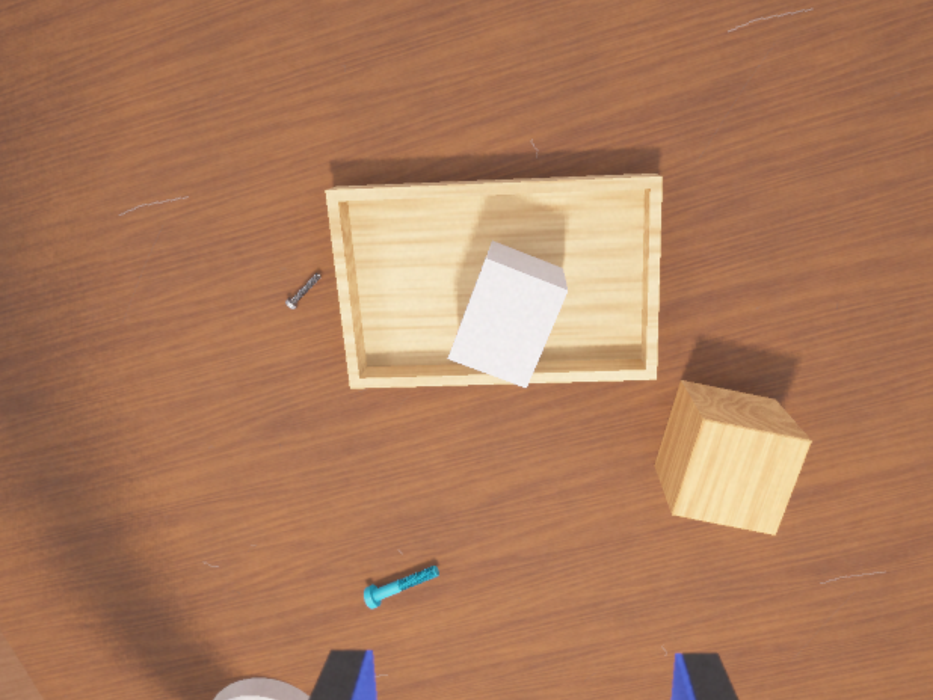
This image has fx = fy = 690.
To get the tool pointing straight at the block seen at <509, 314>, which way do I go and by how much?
left 7 mm, up 13 mm

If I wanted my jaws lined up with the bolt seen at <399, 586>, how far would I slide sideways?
left 84 mm

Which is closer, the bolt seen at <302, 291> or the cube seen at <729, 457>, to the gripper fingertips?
the cube

